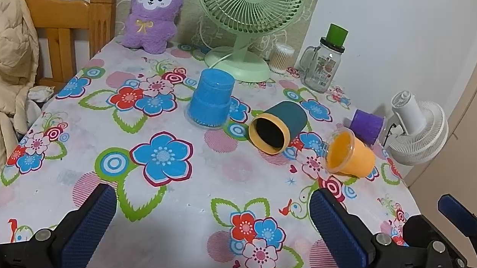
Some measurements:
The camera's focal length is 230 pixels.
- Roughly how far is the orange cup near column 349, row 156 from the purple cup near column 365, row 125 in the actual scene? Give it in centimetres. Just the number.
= 17.5
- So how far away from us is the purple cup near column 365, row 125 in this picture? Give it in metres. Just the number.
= 0.429
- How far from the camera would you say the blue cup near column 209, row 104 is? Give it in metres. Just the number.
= 0.354
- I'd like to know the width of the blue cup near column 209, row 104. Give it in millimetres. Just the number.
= 58
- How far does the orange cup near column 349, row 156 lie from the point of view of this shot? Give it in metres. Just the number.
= 0.312
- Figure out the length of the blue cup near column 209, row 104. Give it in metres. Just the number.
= 0.092
